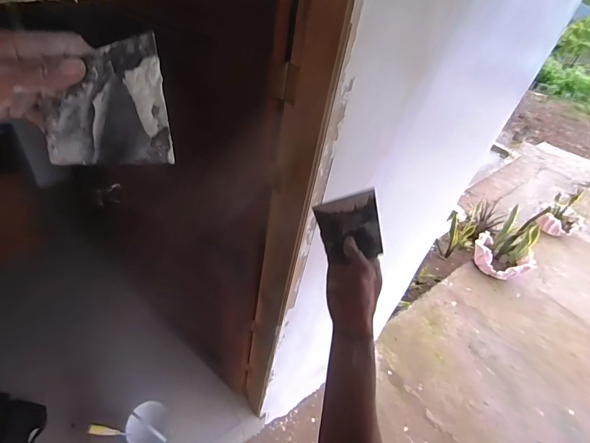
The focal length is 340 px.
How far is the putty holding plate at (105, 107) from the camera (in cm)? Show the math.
Edges: (36, 106), (166, 106)
Physical size ≈ 10.0 cm
Size in the image = 166 − 36 = 130 px
Depth = focal length × physical size / size in the image = 340 × 10.0 / 130 = 26.2 cm
